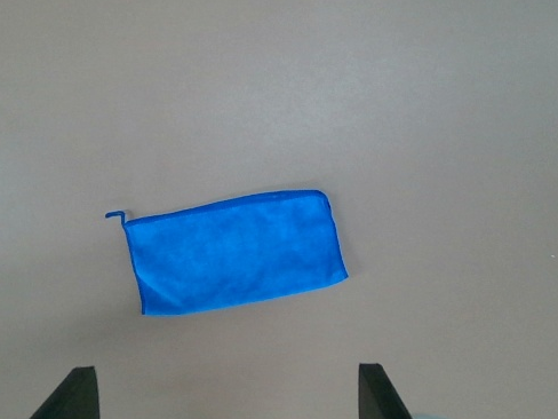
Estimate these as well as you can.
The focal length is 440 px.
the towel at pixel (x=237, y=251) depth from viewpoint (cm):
63
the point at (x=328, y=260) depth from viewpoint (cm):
63
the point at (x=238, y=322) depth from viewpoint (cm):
64
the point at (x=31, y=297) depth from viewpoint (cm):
62
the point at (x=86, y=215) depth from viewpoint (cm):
61
